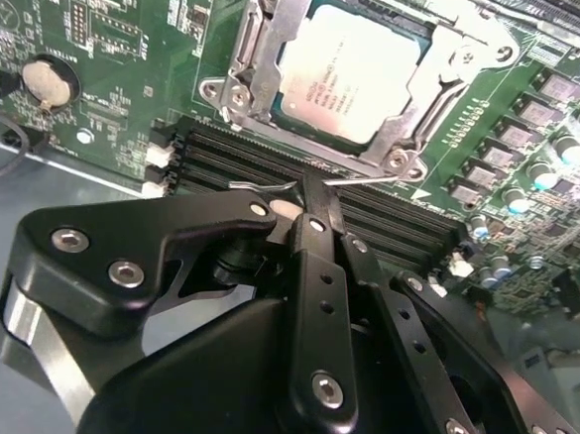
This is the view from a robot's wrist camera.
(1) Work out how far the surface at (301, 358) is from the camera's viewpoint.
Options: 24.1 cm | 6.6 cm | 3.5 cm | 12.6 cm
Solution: 6.6 cm
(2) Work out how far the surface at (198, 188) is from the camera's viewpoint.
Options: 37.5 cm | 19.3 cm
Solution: 19.3 cm
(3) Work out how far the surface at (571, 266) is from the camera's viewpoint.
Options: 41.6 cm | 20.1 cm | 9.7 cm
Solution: 20.1 cm
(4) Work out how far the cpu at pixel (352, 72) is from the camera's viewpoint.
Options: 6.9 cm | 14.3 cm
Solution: 14.3 cm
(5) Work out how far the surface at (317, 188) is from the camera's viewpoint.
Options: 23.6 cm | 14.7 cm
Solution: 14.7 cm
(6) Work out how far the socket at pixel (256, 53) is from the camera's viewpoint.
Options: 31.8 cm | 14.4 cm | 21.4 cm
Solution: 14.4 cm
